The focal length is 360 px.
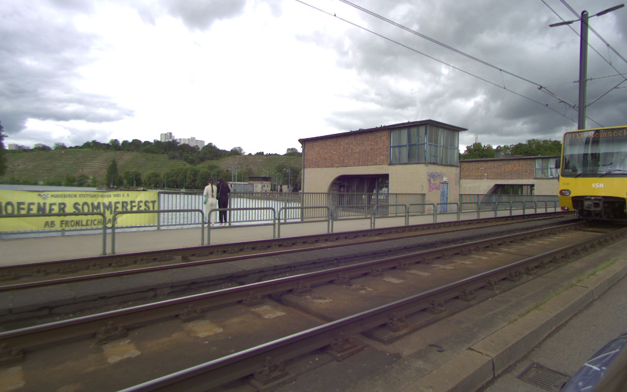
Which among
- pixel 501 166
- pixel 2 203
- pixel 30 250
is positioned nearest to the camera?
pixel 30 250

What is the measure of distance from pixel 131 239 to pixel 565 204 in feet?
49.0

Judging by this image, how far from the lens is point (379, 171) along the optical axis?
78.8ft

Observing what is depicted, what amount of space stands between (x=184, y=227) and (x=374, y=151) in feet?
50.9

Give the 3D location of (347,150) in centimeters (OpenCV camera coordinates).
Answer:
(255, -323, 2620)

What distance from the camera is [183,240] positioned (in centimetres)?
950

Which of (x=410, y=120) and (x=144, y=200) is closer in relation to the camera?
(x=144, y=200)

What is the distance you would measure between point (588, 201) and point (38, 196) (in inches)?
668

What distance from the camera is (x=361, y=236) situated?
33.4ft

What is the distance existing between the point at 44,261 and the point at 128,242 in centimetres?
213

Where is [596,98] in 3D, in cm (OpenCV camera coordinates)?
(1326, -438, 1677)

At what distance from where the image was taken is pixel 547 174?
40631 millimetres

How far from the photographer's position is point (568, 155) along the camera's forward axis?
14098 millimetres

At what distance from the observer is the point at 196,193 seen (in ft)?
39.5

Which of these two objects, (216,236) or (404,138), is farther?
(404,138)

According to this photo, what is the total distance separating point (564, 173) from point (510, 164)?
3290 cm

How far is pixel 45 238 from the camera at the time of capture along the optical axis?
9.21 metres

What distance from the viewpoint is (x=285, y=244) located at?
8557mm

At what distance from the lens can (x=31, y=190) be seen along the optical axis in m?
9.13

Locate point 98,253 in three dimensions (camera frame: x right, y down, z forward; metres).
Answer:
(-4.62, 1.20, 7.64)

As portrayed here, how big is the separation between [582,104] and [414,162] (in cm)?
858

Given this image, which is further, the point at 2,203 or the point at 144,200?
the point at 144,200

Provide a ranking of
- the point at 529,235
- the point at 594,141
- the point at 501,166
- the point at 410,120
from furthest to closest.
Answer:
the point at 501,166, the point at 410,120, the point at 594,141, the point at 529,235
